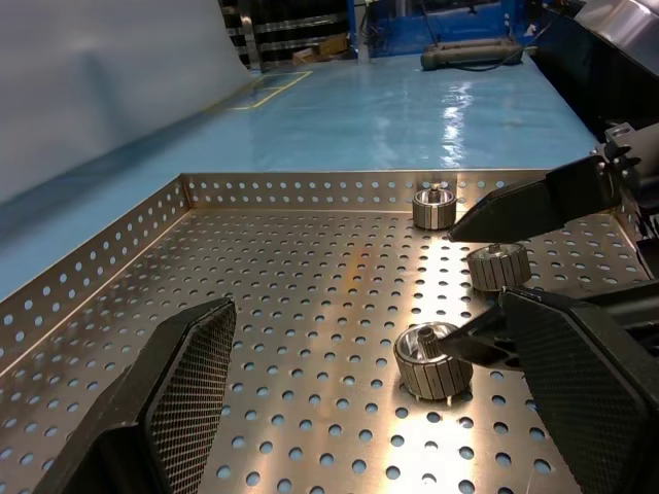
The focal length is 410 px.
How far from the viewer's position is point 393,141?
0.532m

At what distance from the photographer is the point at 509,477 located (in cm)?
16.3

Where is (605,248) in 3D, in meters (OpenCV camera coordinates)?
(0.195, -0.003, 0.281)

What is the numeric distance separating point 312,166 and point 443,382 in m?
0.350

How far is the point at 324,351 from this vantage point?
233mm

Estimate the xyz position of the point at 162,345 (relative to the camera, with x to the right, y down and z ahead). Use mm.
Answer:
(-32, 18, 77)

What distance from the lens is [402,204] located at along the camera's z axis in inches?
14.20

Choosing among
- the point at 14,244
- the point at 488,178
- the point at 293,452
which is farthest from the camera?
the point at 14,244

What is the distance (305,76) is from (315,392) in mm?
991

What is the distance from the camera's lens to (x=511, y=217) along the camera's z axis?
196mm

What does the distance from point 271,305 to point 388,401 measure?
0.108 metres

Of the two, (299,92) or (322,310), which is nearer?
(322,310)

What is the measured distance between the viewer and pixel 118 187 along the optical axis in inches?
20.10

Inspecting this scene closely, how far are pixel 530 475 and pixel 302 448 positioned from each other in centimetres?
9.6

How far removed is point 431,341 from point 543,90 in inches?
25.91

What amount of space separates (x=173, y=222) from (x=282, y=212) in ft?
0.359

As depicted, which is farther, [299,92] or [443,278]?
[299,92]

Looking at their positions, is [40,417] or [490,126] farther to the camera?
[490,126]

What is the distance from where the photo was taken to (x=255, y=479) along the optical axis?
17.6 cm

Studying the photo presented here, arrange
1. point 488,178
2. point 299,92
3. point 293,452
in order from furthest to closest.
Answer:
point 299,92 → point 488,178 → point 293,452

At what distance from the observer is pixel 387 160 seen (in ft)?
1.565

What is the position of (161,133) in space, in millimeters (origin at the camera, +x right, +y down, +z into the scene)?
(-302, -215, 722)

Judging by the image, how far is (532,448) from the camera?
0.170 metres
